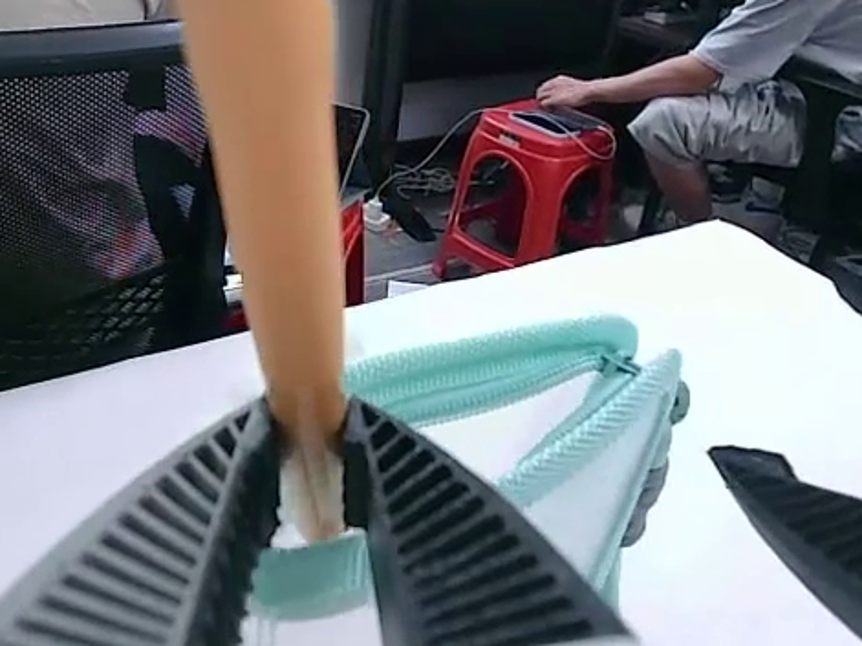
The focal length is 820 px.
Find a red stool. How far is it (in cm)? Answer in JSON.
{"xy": [551, 158], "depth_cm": 213.7}
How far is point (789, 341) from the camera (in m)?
0.605
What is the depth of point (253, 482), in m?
0.111
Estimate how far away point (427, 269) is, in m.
2.347
